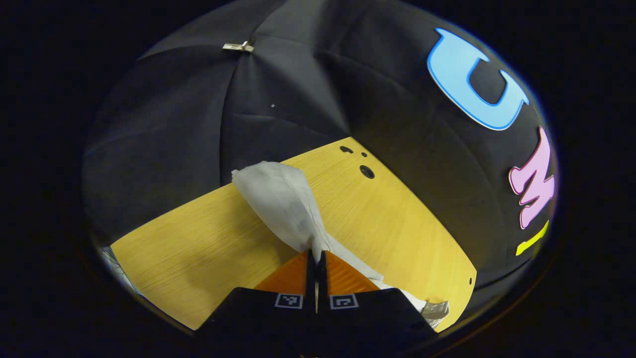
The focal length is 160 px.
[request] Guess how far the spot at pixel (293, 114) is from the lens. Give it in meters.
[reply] 0.486 m
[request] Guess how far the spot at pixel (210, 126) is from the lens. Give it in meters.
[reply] 0.362 m
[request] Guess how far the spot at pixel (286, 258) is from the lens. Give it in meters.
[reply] 0.186 m
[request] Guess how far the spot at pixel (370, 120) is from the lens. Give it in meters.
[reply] 0.437 m
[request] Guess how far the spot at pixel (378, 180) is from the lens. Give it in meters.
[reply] 0.435 m
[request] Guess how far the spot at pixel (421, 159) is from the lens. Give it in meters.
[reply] 0.395 m
